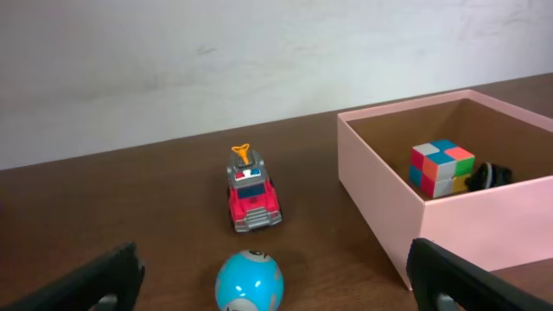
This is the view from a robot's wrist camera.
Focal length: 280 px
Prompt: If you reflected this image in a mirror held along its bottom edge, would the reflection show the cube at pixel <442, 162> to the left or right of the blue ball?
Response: right

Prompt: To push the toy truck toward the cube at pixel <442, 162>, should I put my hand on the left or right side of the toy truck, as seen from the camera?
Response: left

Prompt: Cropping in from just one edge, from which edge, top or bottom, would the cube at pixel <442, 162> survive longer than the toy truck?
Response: bottom

